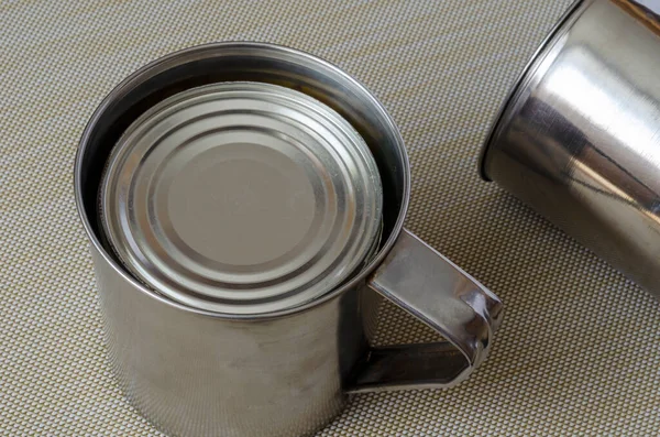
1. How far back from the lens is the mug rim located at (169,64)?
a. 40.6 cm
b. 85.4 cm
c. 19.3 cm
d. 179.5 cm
a
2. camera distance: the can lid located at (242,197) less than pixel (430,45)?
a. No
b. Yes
b
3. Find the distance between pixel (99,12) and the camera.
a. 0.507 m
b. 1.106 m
a
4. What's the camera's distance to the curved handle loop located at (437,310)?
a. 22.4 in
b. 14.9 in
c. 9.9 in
b
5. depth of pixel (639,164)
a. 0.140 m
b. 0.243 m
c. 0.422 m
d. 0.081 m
c
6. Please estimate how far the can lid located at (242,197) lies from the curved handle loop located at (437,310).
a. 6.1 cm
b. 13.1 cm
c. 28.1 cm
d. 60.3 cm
a
